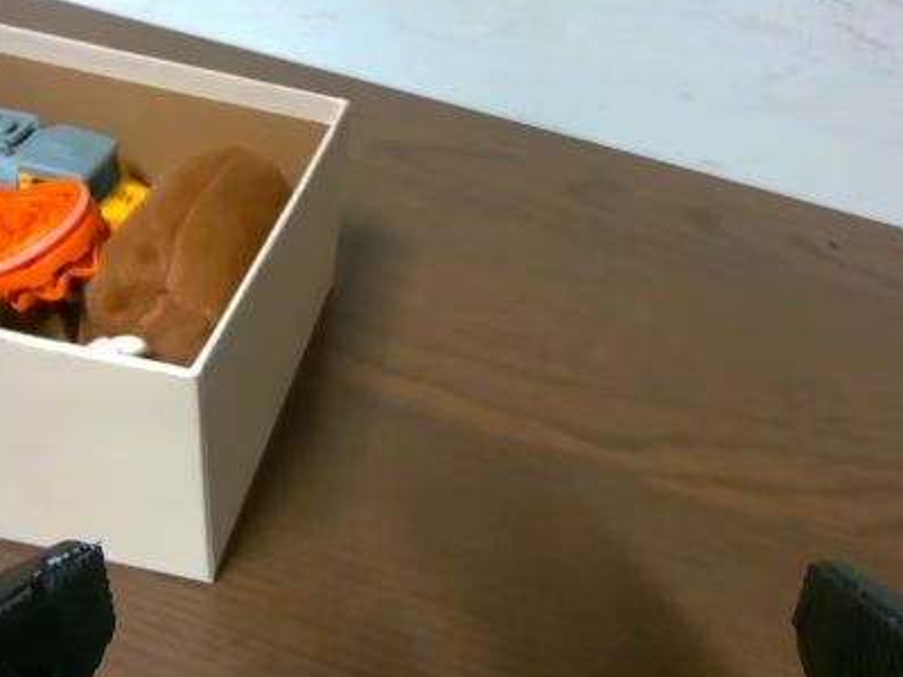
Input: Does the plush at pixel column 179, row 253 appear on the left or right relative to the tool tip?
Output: left
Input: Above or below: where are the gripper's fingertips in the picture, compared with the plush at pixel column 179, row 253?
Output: below
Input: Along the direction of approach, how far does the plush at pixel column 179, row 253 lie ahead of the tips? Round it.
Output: 18 cm
